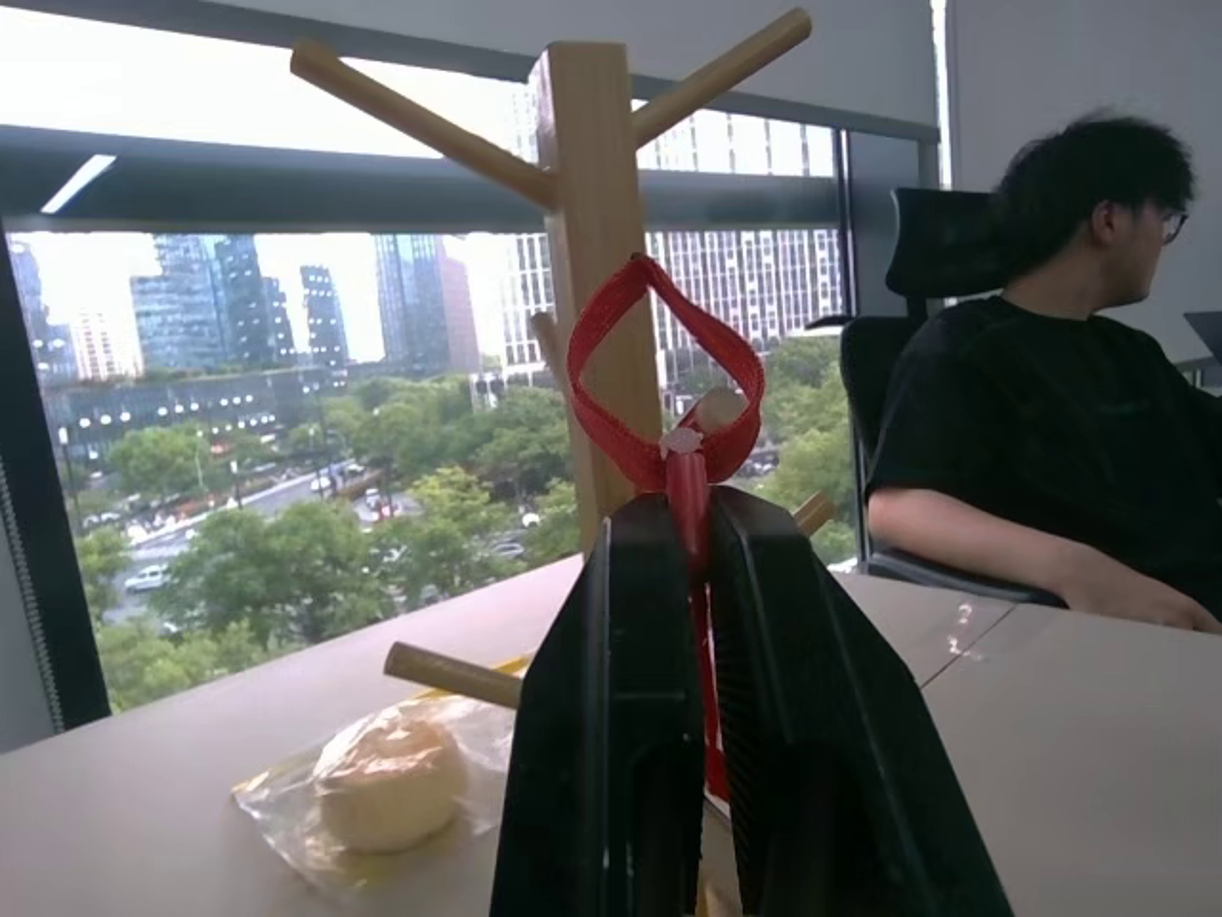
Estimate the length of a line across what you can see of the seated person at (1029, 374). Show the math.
Real size ≈ 36.5 cm
Edge pixels: (892, 374), (1180, 374)
Size in pixels = 1180 − 892 = 288 px
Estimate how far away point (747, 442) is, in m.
0.106
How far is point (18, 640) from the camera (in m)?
0.697
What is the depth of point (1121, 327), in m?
0.942
